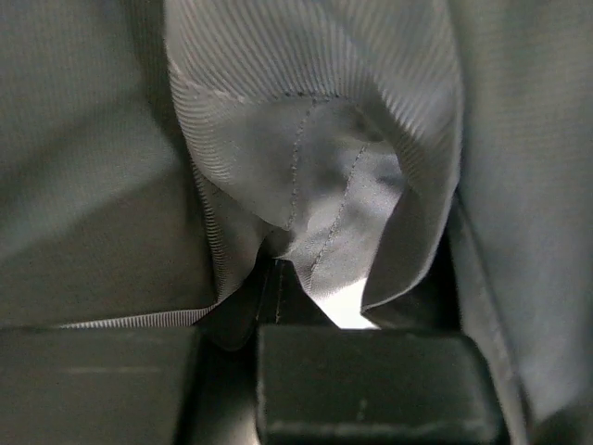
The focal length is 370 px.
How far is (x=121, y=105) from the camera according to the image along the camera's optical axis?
8.9 cm

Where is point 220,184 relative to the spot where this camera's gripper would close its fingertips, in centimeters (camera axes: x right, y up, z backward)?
(-1.6, 2.9, 4.2)

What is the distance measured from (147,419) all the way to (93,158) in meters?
0.081

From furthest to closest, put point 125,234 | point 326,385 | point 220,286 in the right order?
1. point 220,286
2. point 125,234
3. point 326,385

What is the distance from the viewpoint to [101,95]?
8.5 centimetres

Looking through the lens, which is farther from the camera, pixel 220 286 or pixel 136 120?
pixel 220 286

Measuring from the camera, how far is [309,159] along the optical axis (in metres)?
0.106

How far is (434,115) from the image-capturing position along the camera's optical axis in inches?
3.12

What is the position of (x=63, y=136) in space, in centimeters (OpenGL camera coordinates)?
(-5.5, 2.2, -8.6)

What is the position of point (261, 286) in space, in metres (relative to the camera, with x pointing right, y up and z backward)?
(-0.009, -0.018, -0.108)

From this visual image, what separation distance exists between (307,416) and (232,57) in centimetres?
7.3

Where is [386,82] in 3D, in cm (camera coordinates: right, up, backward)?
(2.0, 3.1, -7.8)

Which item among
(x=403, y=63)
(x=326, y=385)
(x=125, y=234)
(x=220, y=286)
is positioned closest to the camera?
(x=326, y=385)

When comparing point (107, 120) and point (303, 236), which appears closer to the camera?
point (107, 120)

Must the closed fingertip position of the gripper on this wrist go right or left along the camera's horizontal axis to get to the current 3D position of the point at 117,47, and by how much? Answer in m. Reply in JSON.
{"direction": "left", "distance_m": 0.035}

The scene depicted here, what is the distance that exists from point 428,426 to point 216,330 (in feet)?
0.181

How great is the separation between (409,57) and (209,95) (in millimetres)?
46

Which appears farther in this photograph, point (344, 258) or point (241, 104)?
point (344, 258)

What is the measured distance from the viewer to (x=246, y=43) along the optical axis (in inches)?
2.96

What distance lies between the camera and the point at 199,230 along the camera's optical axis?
4.52 inches

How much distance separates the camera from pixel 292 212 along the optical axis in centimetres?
12.1

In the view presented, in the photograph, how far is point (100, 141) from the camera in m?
0.091

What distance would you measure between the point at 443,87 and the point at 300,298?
0.061 metres

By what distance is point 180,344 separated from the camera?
3.5 centimetres

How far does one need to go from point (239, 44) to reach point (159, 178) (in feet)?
0.147

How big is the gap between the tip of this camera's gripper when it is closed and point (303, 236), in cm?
2.5
